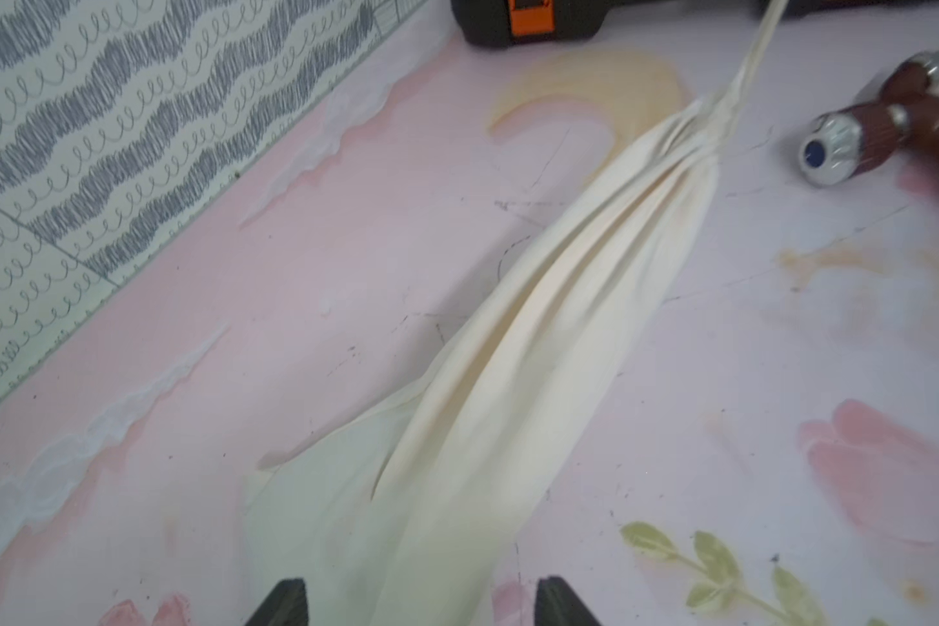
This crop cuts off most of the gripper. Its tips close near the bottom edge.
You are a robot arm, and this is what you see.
**I want to know the distance between the gripper fingertips and the brown hose nozzle at (937, 132). Give it in centimeters. Just the number.**
37.0

